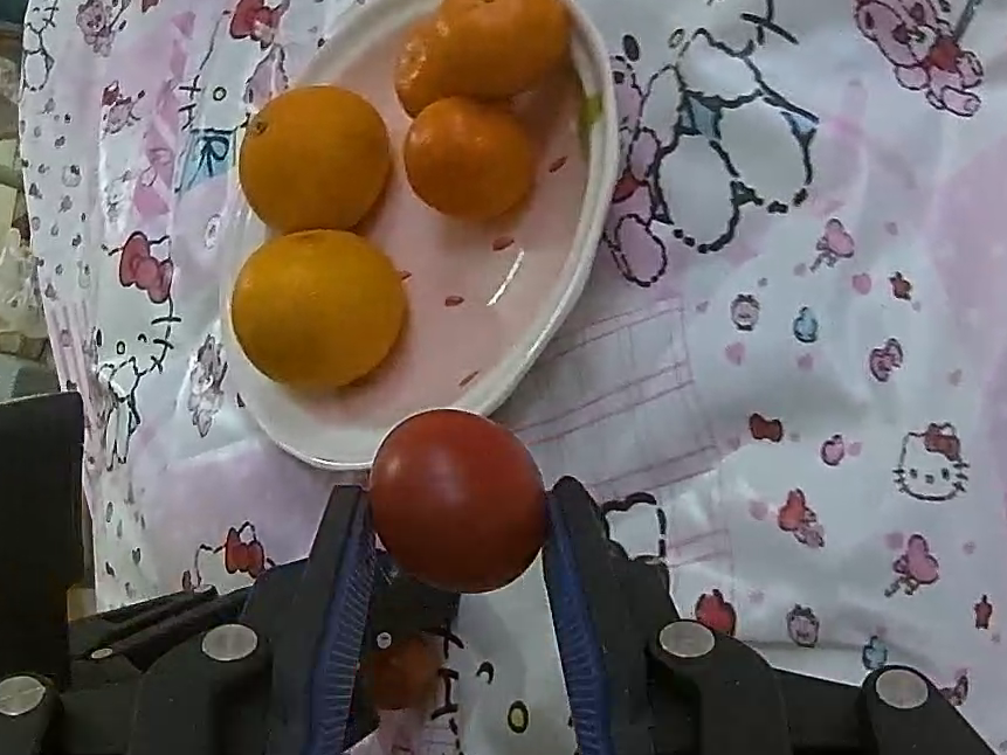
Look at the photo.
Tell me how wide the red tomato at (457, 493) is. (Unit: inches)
1.1 inches

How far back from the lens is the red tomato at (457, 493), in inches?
4.3 inches

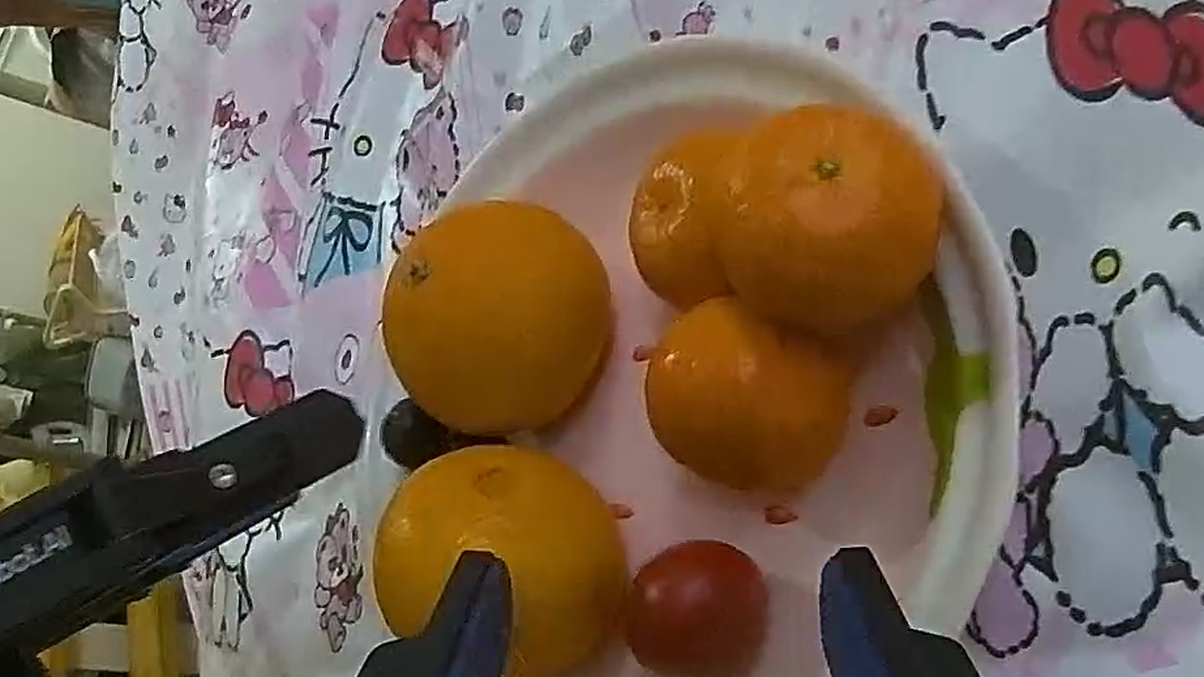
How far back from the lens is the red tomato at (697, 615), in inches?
6.5 inches

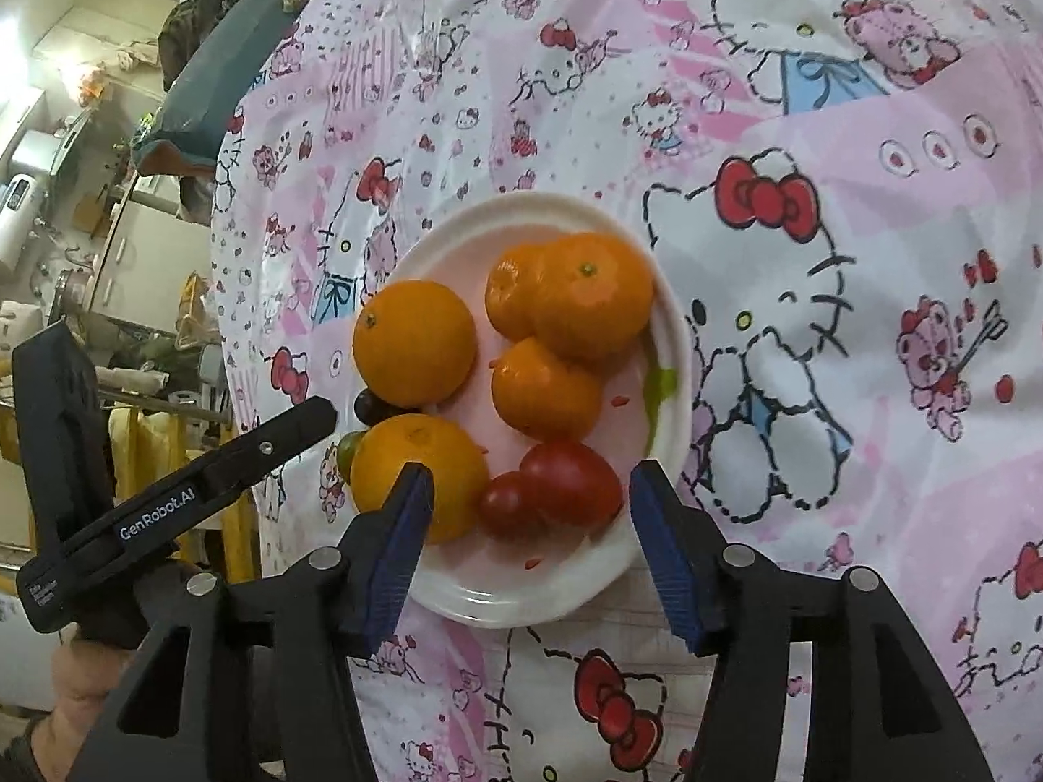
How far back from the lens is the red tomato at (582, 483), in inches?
6.0 inches

